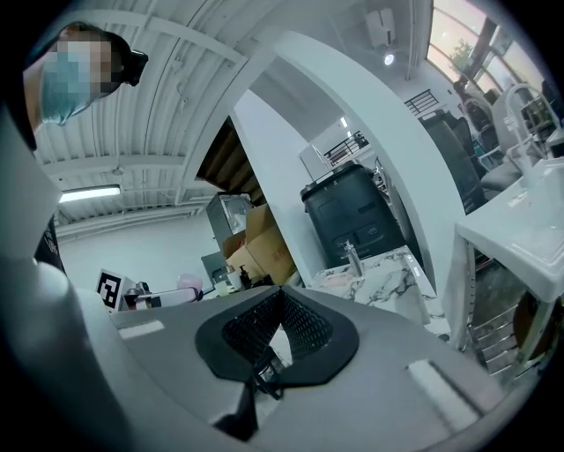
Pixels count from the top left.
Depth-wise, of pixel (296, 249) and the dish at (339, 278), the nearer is the dish at (339, 278).
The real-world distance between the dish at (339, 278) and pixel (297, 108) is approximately 5.86 meters.
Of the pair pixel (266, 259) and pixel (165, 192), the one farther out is pixel (165, 192).
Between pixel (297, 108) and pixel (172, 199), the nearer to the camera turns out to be pixel (172, 199).
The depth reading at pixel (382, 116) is 0.39 meters.
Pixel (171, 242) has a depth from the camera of 2.55 meters.
